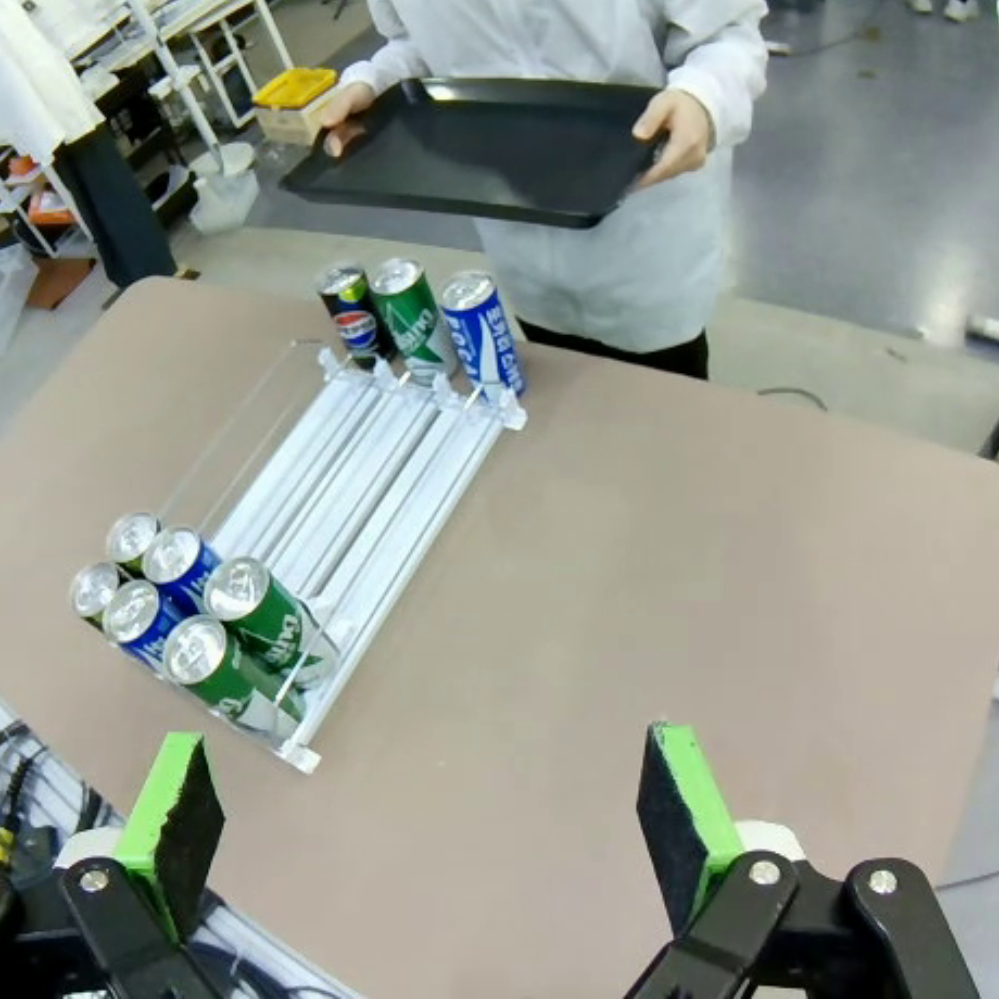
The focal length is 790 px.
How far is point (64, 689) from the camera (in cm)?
72.0
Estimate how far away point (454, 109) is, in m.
0.826
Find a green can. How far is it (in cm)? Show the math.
Location: (244, 596)
Edges: (247, 648), (296, 599)
Apparent size = sqrt((296 - 247)^2 + (648 - 599)^2) = 69 px
Physical size ≈ 5.1 cm
Distance = focal length * physical size / apparent size = 790 * 5.1 / 69 = 58.4 cm
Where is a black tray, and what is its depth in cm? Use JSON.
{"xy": [511, 150], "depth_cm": 73.9}
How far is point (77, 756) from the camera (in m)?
0.668
